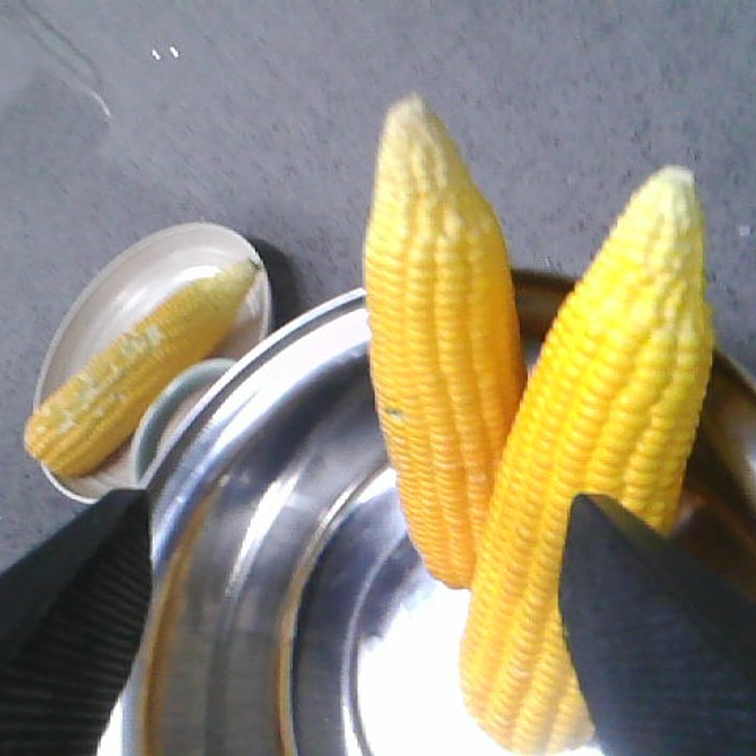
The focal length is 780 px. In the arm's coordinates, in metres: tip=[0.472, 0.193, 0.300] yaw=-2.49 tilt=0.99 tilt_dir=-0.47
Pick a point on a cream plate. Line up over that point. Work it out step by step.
Cream plate: at (178, 255)
Spot straight below the gripper: (692, 681)
Gap right in the image ≈ -0.280 m
Gap up in the image ≈ 0.279 m
Image right, in the arm's axes = (cos(yaw), sin(yaw)) = (cos(-2.49), sin(-2.49)) = (-0.795, -0.606)
Image up, in the arm's axes = (-sin(yaw), cos(yaw)) = (0.606, -0.795)
Move = gap right × image right + gap up × image up = -0.280 × (-0.795, -0.606) + 0.279 × (0.606, -0.795) = (0.392, -0.052) m
Goal = tip + move = (0.472, 0.193) + (0.392, -0.052) = (0.864, 0.141) m
Distance to move = √(0.392² + (-0.052)²) = 0.395 m
Lined up to begin with (within 0.02 m)? 0.395 ≥ 0.02, so no
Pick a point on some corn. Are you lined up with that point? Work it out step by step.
Corn: at (605, 424)
Spot straight below the gripper: (692, 681)
Gap right in the image ≈ 0.022 m (measured in the arm's xy plane; from this camera angle, the point appears left of the landing spot)
Gap up in the image ≈ 0.041 m
Image right, in the arm's axes = (cos(yaw), sin(yaw)) = (cos(-2.49), sin(-2.49)) = (-0.795, -0.606)
Image up, in the arm's axes = (-sin(yaw), cos(yaw)) = (0.606, -0.795)
Move = gap right × image right + gap up × image up = 0.022 × (-0.795, -0.606) + 0.041 × (0.606, -0.795) = (0.007, -0.046) m
Goal = tip + move = (0.472, 0.193) + (0.007, -0.046) = (0.479, 0.147) m
Distance to move = √(0.007² + (-0.046)²) = 0.047 m
Lined up (within 0.02 m)? 0.047 ≥ 0.02, so no
